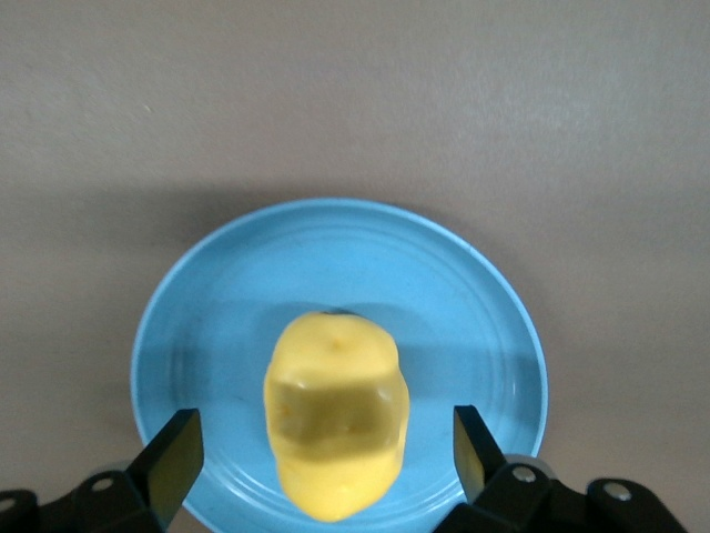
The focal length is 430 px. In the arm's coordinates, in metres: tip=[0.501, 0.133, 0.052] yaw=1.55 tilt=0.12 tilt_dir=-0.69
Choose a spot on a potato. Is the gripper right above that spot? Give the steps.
Potato: at (336, 428)
Where the gripper would land: (331, 413)
Offset right in the picture ≈ 0.001 m
Offset up in the picture ≈ -0.006 m
Picture right, in the arm's axes = (cos(yaw), sin(yaw)) = (cos(1.55), sin(1.55)) = (0.021, 1.000)
Picture up, in the arm's axes = (-sin(yaw), cos(yaw)) = (-1.000, 0.021)
Move = offset right · picture right + offset up · picture up = 0.001 · (0.021, 1.000) + (-0.006) · (-1.000, 0.021) = (0.006, 0.001) m
Goal = tip + move = (0.501, 0.133) + (0.006, 0.001) = (0.507, 0.134) m
Distance to move = √(0.006² + 0.001²) = 0.006 m
Lined up (within 0.02 m)? 0.006 < 0.02, so yes
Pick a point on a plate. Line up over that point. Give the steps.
Plate: at (355, 250)
Where the gripper would land: (331, 413)
Offset right in the picture ≈ 0.007 m
Offset up in the picture ≈ 0.059 m
Picture right, in the arm's axes = (cos(yaw), sin(yaw)) = (cos(1.55), sin(1.55)) = (0.021, 1.000)
Picture up, in the arm's axes = (-sin(yaw), cos(yaw)) = (-1.000, 0.021)
Move = offset right · picture right + offset up · picture up = 0.007 · (0.021, 1.000) + 0.059 · (-1.000, 0.021) = (-0.059, 0.008) m
Goal = tip + move = (0.501, 0.133) + (-0.059, 0.008) = (0.442, 0.141) m
Distance to move = √((-0.059)² + 0.008²) = 0.060 m
Lined up before moving (within 0.02 m)? 0.060 ≥ 0.02, so no
